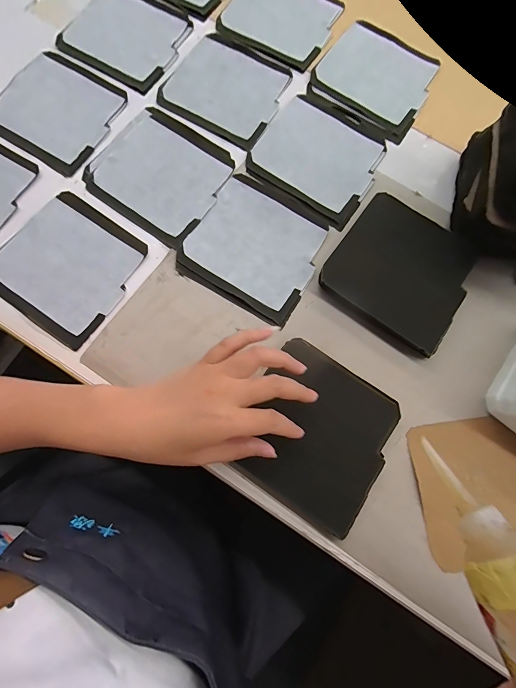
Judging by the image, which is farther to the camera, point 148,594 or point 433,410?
point 433,410

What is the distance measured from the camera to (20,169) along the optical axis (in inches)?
14.97

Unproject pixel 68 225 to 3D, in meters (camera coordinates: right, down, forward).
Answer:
(-0.200, -0.125, 0.369)

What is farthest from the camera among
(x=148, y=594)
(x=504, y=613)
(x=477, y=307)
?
(x=477, y=307)

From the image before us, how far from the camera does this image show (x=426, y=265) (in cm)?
37.1

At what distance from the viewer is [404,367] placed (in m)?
0.357

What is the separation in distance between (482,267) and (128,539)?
436mm

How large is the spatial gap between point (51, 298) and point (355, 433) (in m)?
0.331

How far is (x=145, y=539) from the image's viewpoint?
301mm

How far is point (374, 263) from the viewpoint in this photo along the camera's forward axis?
14.48 inches

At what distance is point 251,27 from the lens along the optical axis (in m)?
0.452

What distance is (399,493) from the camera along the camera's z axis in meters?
0.323

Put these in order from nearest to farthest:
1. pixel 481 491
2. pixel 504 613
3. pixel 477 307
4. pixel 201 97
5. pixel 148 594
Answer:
pixel 504 613
pixel 148 594
pixel 481 491
pixel 477 307
pixel 201 97

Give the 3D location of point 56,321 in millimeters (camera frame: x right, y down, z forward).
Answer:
(-202, -23, 350)

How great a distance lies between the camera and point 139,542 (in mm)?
292

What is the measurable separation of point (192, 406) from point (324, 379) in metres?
0.146

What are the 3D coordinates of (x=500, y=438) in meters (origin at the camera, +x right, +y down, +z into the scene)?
(0.238, 0.092, 0.343)

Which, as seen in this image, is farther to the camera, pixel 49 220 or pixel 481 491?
pixel 49 220

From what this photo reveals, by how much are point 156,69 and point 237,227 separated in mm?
236

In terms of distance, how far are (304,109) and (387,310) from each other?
0.271 m

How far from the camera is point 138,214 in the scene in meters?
0.383

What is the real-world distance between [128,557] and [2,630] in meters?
0.088

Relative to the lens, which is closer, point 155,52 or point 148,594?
point 148,594
